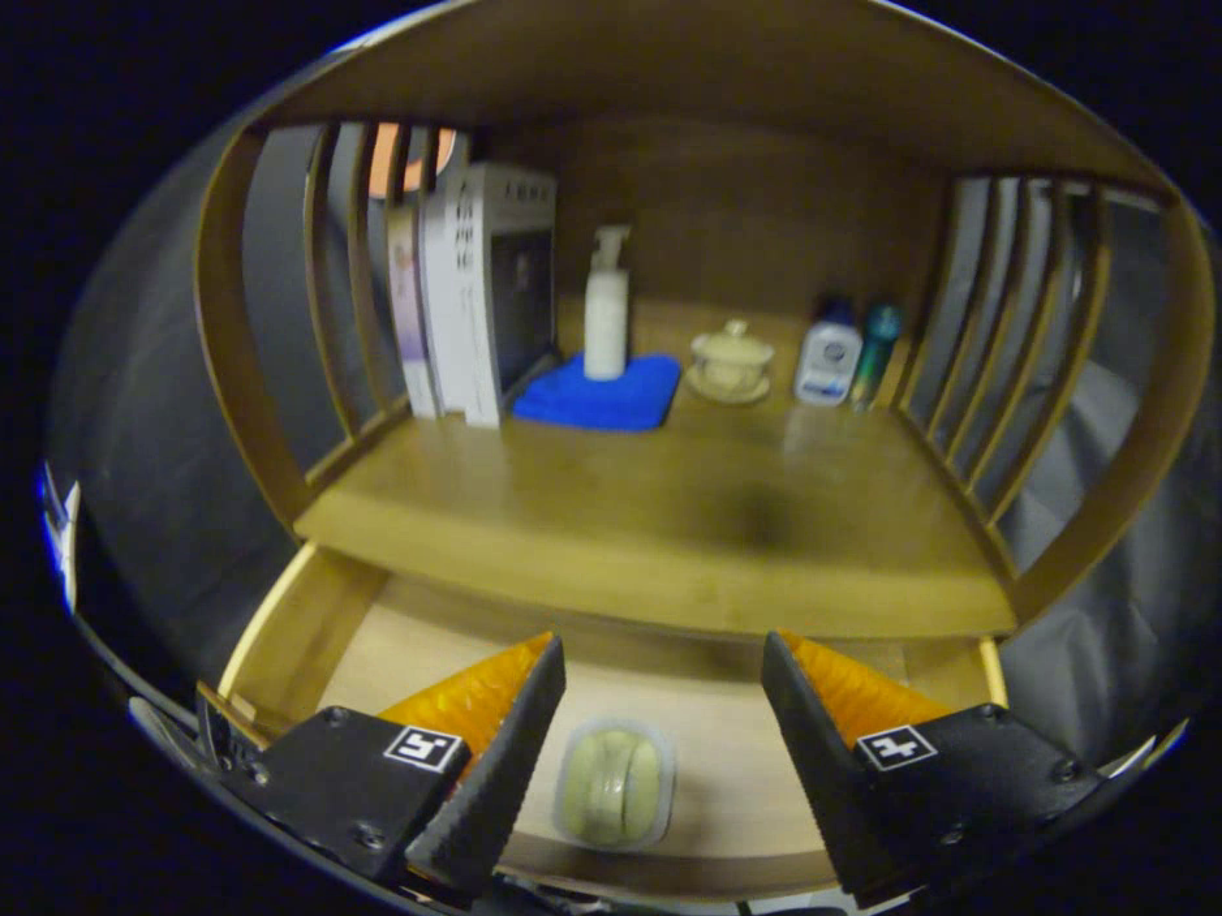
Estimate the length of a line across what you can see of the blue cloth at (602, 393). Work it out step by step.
Real size: about 14.3 cm
Opposite edges: (521, 393), (674, 393)
Size in the image = 674 - 521 = 153 px
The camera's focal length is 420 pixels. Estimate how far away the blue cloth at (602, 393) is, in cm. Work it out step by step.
Depth = focal length * real size / size in the image = 420 * 14.3 / 153 = 39.3 cm
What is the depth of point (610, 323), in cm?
39.7
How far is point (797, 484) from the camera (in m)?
0.310
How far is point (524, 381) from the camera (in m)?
0.391
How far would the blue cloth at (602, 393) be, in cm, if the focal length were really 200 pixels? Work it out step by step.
Depth = focal length * real size / size in the image = 200 * 14.3 / 153 = 18.7 cm
